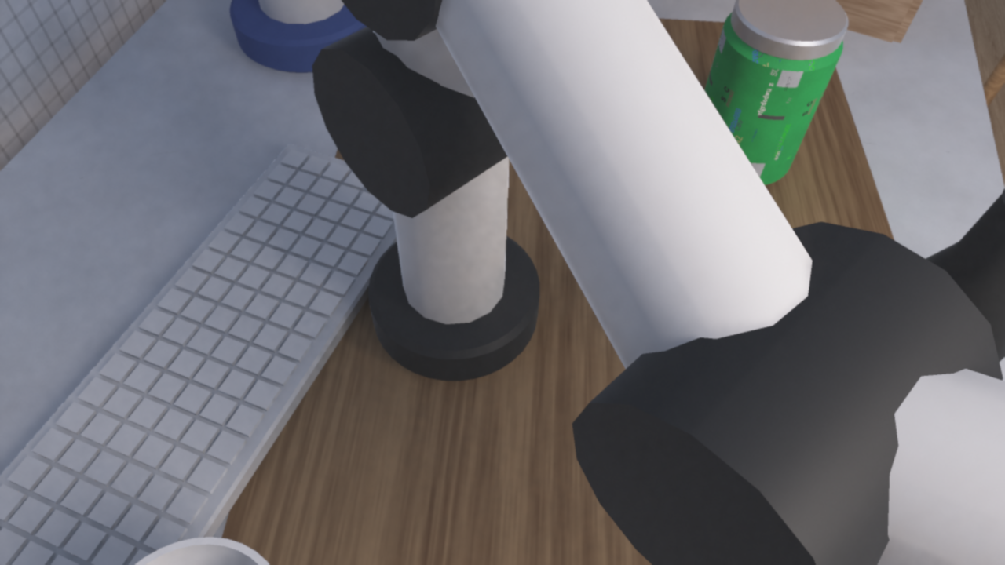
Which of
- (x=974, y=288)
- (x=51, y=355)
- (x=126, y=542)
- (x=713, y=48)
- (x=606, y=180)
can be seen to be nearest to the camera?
(x=606, y=180)

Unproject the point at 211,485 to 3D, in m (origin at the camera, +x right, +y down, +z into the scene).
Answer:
(-0.167, 0.116, 0.421)

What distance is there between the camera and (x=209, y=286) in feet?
1.664

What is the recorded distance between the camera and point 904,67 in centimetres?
70.3

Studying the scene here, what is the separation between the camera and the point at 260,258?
20.58 inches

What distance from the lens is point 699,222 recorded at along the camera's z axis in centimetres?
20.9

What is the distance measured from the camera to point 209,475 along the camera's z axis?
42.5 centimetres

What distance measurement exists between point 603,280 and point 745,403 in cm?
6.0

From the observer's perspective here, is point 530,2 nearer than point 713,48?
Yes

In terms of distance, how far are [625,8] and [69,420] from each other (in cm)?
40.6

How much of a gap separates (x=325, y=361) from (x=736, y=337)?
0.341m

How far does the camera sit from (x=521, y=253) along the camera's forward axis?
1.663 feet

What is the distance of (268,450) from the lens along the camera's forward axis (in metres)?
0.450

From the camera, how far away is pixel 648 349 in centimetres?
21.8

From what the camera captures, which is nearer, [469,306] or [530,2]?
[530,2]

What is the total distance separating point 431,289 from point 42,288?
0.972 feet

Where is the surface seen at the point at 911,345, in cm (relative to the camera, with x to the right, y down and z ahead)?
(11.1, 1.7, 19.9)
